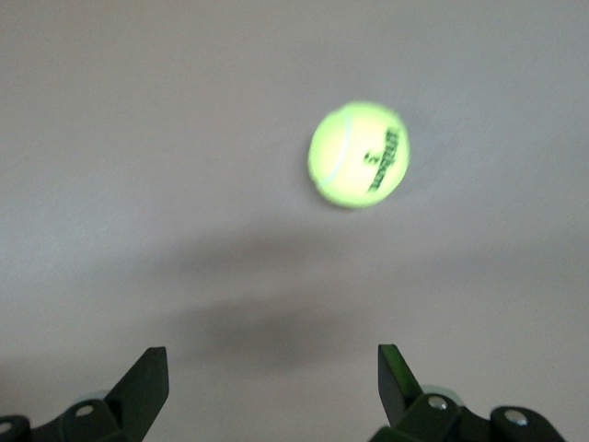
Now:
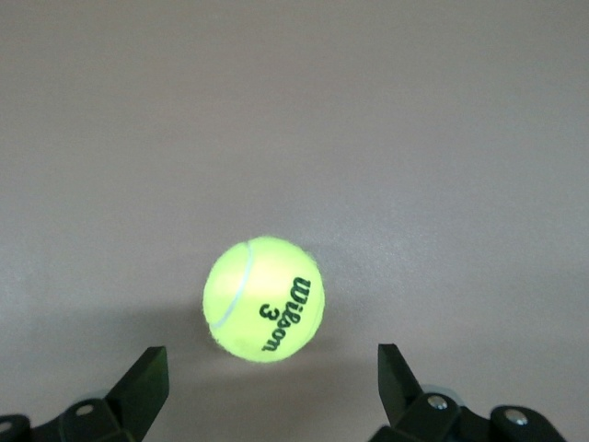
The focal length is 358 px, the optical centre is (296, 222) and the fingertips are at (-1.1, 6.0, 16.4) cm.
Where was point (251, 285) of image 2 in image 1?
[352, 141]
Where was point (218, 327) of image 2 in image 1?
[329, 181]
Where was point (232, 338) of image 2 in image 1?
[341, 188]
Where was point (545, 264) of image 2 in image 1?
out of view
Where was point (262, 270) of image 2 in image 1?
[359, 128]
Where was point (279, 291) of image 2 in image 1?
[375, 143]
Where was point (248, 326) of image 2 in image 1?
[355, 174]
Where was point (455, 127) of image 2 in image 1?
out of view
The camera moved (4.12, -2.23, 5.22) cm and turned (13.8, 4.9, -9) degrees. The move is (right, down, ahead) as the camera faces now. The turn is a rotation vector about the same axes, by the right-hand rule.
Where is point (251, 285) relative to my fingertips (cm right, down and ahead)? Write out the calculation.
Same point in image 1: (352, 141)
Lens distortion: small
Corrected for the turn = (352, 141) rotated by (-13.8, -4.9, 9) degrees = (325, 236)
Parallax in x = 325 - 251 = 74 px
Pixels from centre = 325 - 296 = 29 px
Depth = (focal length * move right - pixels from centre * move ahead) / parallax = (358 * 4.12 - 29 * 5.22) / 74 = (1474.96 - 151.38) / 74 = 1323.58 / 74 = 17.9 cm
Right of the camera = (x - centre x) * depth / focal length = (251 - 296) * 17.9 / 358 = -2.2 cm
Down from the camera = (y - centre y) * depth / focal length = (285 - 222) * 17.9 / 358 = 3.1 cm
Offset = (right, down, depth) - fingertips = (-2.2, 3.1, 17.9) - (-1.1, 6.0, 16.4) = (-1.1, -2.9, 1.5) cm
Between the fingers? no
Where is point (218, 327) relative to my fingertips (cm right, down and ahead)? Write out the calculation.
Same point in image 1: (329, 181)
Lens distortion: small
Corrected for the turn = (329, 181) rotated by (-13.8, -4.9, 9) degrees = (298, 271)
Parallax in x = 298 - 218 = 80 px
Pixels from centre = 298 - 296 = 2 px
Depth = (focal length * move right - pixels from centre * move ahead) / parallax = (358 * 4.12 - 2 * 5.22) / 80 = (1474.96 - 10.44) / 80 = 1464.52 / 80 = 18.3 cm
Right of the camera = (x - centre x) * depth / focal length = (218 - 296) * 18.3 / 358 = -4.0 cm
Down from the camera = (y - centre y) * depth / focal length = (327 - 222) * 18.3 / 358 = 5.4 cm
Offset = (right, down, depth) - fingertips = (-4.0, 5.4, 18.3) - (-1.1, 6.0, 16.4) = (-2.9, -0.6, 1.9) cm
Between the fingers? no
